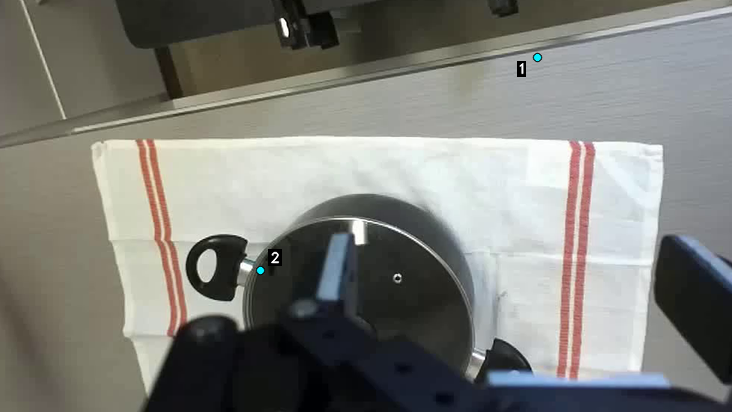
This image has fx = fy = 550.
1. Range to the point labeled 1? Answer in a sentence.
The point labeled 1 sits 54.3 cm from the camera.
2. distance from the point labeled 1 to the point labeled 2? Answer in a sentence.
The distance from the point labeled 1 to the point labeled 2 is 36.7 cm.
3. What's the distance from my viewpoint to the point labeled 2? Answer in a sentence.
The camera sees the point labeled 2 at a depth of 60.3 cm.
